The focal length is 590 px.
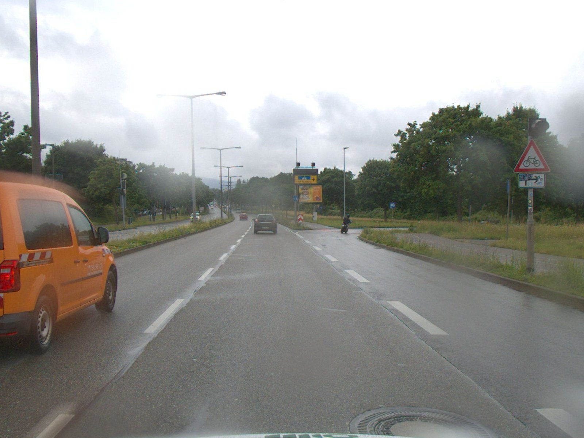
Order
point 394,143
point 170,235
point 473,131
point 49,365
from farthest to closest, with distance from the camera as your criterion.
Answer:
point 394,143 > point 473,131 > point 170,235 > point 49,365

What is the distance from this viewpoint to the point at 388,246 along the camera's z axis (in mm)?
27162

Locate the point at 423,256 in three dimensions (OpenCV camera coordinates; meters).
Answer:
(4.74, 1.27, 21.40)

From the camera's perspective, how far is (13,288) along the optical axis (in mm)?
5478

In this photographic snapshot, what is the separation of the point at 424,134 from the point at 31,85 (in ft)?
166

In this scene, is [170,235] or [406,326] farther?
[170,235]

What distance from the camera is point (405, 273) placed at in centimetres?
1527

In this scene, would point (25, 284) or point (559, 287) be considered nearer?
point (25, 284)

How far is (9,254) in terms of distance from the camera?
212 inches

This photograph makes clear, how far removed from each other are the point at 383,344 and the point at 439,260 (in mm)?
12822

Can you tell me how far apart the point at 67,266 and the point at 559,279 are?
32.0 feet

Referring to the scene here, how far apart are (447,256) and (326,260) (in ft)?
12.8

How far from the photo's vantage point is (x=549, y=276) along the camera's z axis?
41.1ft

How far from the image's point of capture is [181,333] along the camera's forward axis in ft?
24.0

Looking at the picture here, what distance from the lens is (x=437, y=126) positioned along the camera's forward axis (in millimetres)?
59936

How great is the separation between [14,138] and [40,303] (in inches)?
2261

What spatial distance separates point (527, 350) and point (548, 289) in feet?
18.5

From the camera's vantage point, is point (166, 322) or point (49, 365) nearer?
point (49, 365)

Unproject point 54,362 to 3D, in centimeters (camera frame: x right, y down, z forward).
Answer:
(-236, 136, 581)

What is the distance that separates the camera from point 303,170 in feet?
187

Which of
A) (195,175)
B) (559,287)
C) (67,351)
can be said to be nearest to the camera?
(67,351)

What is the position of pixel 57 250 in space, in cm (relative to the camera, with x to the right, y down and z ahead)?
(-270, 35, 674)

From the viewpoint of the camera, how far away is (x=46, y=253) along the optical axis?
6348mm
